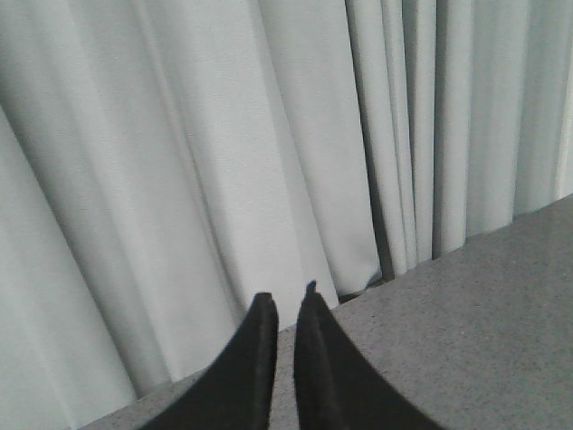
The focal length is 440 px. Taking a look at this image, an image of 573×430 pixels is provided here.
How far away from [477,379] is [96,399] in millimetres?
406

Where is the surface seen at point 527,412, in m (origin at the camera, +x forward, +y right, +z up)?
(0.444, 0.234, -0.191)

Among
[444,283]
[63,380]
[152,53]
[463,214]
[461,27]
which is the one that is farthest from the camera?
[463,214]

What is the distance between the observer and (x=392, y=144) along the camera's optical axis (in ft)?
1.95

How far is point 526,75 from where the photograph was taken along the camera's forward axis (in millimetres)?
677

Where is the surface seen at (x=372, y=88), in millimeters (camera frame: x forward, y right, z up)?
(539, 105, 155)

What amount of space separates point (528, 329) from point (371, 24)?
40.2 centimetres

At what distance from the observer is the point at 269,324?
0.09 metres

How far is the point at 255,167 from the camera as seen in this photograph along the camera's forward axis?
1.600 ft

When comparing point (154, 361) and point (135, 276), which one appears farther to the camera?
point (154, 361)

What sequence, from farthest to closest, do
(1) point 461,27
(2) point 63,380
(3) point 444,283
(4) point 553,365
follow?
1. (3) point 444,283
2. (1) point 461,27
3. (4) point 553,365
4. (2) point 63,380

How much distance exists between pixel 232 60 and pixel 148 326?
30.3 cm

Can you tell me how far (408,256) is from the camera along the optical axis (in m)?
0.69

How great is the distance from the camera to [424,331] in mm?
559

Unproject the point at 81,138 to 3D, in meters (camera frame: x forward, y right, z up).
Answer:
(0.405, -0.186, 0.070)

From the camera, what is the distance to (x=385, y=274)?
71.7cm

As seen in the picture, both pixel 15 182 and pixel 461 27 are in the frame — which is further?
pixel 461 27

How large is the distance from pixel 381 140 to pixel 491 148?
8.43 inches

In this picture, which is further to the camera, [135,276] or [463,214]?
[463,214]

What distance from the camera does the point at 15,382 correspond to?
45.9cm

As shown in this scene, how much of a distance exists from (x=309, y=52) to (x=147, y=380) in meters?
0.42

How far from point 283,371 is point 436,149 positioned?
59.3 centimetres

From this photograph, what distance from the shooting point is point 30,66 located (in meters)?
0.38
